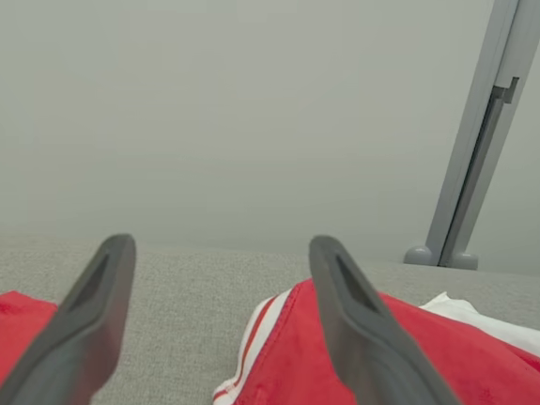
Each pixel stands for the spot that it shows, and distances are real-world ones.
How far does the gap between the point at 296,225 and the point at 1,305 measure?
48.6 centimetres

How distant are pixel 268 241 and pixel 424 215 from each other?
23.8cm

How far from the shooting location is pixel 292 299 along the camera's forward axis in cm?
25.4

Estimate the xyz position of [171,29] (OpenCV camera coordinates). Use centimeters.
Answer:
(-12.8, -22.6, 59.9)

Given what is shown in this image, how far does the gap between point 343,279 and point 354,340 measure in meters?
0.015

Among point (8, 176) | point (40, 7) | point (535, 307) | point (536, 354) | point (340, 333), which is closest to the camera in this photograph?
point (340, 333)

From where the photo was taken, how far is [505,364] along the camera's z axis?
0.211 meters

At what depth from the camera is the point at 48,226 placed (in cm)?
71.5

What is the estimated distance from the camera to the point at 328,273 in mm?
92

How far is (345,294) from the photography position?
8.6cm

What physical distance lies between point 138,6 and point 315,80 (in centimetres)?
24.9

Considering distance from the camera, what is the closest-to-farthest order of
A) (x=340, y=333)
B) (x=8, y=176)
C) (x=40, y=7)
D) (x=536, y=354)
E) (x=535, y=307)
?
1. (x=340, y=333)
2. (x=536, y=354)
3. (x=535, y=307)
4. (x=40, y=7)
5. (x=8, y=176)

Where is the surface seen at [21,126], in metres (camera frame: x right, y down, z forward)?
(-0.364, -0.112, 0.650)

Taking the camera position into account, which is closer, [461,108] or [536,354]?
[536,354]

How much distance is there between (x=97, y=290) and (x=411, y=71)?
609 mm

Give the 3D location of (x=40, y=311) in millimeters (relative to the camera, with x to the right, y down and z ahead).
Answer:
(-137, 65, 264)

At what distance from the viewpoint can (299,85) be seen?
2.059 ft

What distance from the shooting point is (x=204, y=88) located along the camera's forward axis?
0.629m

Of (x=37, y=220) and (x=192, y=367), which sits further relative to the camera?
(x=37, y=220)

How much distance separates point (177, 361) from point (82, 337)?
0.211 metres

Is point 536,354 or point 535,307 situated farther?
point 535,307

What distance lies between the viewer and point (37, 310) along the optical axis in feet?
0.875

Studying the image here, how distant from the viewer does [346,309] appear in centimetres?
8.2
